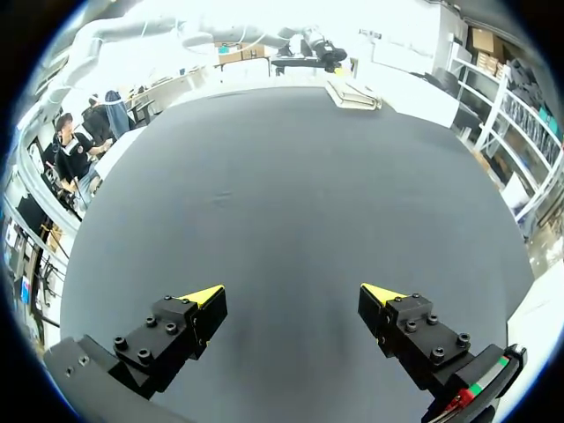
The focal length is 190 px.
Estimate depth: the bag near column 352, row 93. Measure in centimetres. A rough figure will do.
49 cm

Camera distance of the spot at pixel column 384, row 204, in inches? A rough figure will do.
11 in

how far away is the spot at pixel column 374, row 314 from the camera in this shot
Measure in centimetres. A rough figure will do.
8 cm

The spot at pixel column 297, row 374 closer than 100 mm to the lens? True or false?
False

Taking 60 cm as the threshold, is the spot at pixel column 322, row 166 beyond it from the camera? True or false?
False

